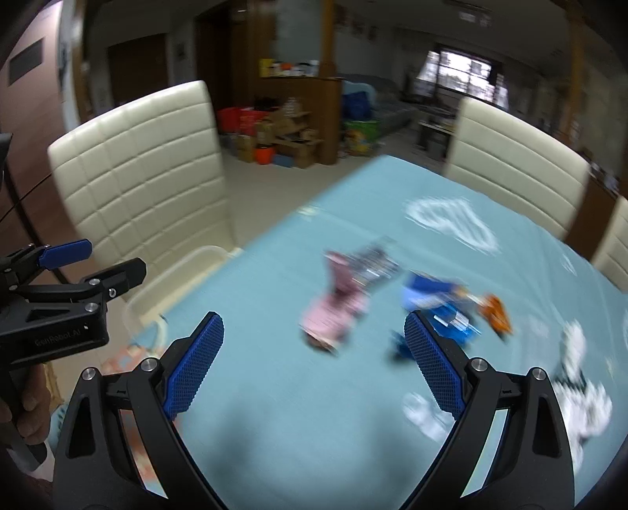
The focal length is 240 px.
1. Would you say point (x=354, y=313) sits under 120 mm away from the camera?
Nope.
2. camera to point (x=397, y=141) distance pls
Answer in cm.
Roughly 296.9 cm.
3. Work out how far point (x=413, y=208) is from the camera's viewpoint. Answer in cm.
Roughly 36.5 cm.
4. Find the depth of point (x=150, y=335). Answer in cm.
Roughly 19.5 cm.
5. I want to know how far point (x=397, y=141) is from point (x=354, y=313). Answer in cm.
Roughly 336.5 cm.
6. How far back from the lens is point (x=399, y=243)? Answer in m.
Roughly 0.302 m.
